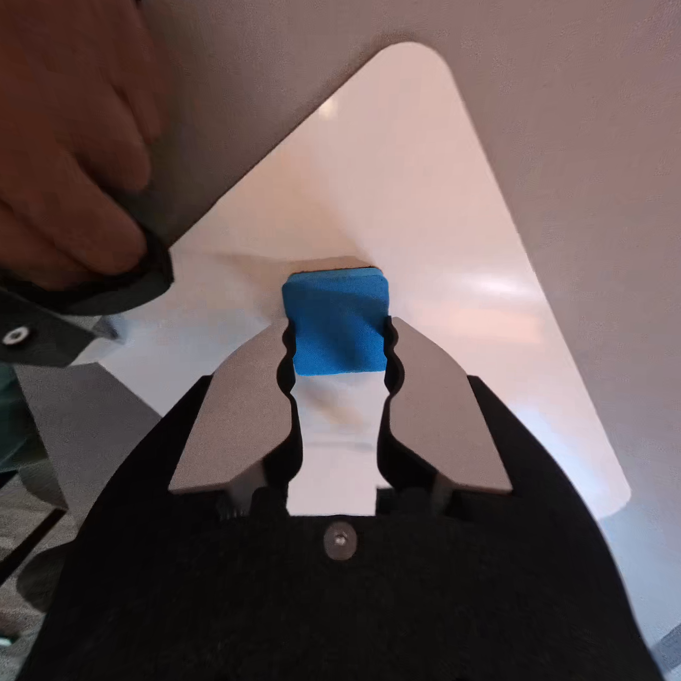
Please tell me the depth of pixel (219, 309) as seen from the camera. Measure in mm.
158 millimetres.
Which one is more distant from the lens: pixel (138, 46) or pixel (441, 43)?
Pixel (441, 43).
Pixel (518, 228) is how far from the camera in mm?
Pixel (518, 228) sits about 137 millimetres away.
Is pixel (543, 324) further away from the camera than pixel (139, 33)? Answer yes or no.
Yes.
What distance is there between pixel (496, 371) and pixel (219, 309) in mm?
I'd say 164 millimetres.
